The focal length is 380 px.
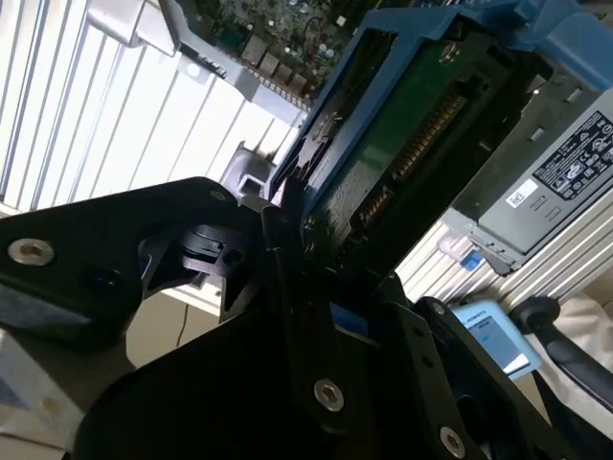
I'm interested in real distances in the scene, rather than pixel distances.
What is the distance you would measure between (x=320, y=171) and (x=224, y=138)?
14.25 inches

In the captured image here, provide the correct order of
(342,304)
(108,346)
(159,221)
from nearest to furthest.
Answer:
(108,346), (159,221), (342,304)

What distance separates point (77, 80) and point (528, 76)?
19.05 inches

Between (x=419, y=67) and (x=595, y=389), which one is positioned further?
(x=595, y=389)

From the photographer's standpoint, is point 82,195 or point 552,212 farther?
point 82,195

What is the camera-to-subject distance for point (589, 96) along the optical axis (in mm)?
296

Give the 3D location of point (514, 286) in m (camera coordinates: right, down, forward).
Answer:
(0.331, 0.084, 0.599)

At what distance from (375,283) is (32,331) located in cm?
8.0

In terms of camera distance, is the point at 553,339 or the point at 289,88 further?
the point at 553,339

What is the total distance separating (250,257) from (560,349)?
2.108 ft

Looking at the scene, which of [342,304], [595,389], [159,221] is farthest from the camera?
[595,389]

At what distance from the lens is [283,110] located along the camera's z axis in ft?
0.927

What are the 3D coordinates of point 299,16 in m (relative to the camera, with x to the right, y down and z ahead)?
(-0.008, -0.219, 0.380)

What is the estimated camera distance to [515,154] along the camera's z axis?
33.7 centimetres

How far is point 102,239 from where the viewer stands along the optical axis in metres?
0.073

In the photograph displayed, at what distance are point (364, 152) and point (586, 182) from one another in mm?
311

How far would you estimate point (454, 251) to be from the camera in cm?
38.8

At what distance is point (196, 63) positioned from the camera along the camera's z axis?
0.278 metres

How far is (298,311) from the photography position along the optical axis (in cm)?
7.8

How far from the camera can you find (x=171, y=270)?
0.314ft

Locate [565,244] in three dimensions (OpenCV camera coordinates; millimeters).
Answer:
(387, 17, 561)

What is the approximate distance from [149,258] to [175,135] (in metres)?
0.413

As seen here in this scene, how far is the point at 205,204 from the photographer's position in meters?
0.098
